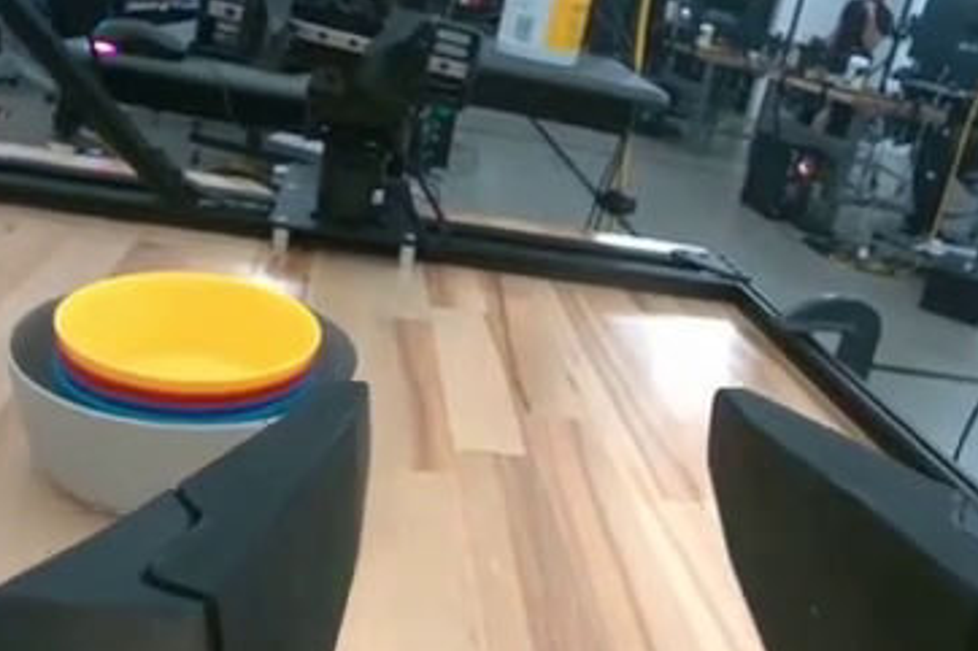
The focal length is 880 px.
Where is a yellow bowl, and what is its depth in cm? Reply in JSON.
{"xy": [179, 333], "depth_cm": 42.9}
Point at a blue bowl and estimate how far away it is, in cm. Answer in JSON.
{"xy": [109, 406], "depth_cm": 35.2}
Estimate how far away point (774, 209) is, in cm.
475.3
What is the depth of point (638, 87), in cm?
113.0
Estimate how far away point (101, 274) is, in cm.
61.6
